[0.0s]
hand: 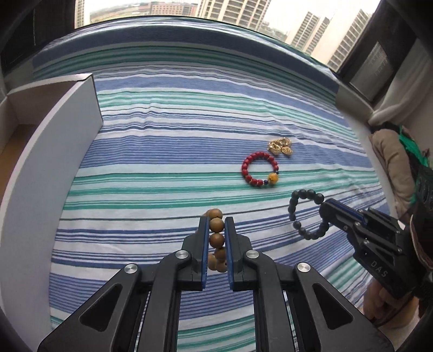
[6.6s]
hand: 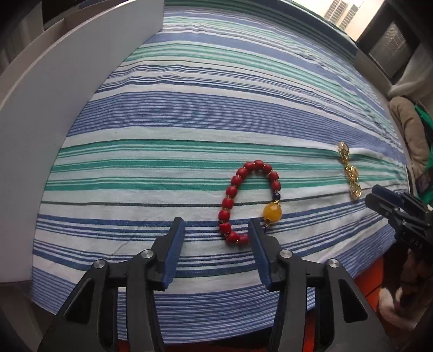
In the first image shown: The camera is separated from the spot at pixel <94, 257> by 12.9 centimeters.
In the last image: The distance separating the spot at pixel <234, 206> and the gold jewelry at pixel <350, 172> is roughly 18.1 centimeters.
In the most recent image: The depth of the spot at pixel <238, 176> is 14.6 centimeters.
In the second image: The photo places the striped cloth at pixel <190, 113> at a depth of 16.1 centimeters.
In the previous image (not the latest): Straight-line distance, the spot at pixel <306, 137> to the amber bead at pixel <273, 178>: 18.1 centimeters.
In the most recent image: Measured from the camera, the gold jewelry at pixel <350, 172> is 17.9 centimeters away.
